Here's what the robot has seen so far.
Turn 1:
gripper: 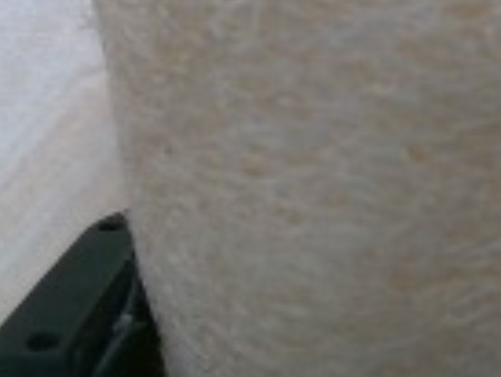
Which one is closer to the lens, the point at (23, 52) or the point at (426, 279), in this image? The point at (426, 279)
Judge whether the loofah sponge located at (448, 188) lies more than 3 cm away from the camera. Yes
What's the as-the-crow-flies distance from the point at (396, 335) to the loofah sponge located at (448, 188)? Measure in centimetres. About 1.0 cm
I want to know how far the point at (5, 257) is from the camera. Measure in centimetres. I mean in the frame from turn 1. About 13.4 cm
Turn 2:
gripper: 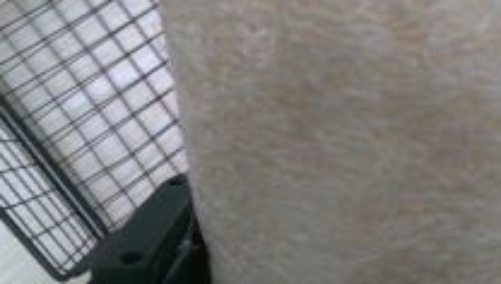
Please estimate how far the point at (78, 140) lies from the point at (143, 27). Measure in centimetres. About 6.3 cm
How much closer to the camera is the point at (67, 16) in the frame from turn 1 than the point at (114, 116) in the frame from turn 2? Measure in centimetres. 13.3 cm
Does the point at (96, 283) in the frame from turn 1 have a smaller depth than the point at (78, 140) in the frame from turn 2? Yes
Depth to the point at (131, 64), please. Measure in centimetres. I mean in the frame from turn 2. About 26.4 cm
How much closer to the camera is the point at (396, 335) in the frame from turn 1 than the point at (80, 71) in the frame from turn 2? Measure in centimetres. 21.7 cm
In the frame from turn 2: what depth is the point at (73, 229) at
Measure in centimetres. About 26.2 cm
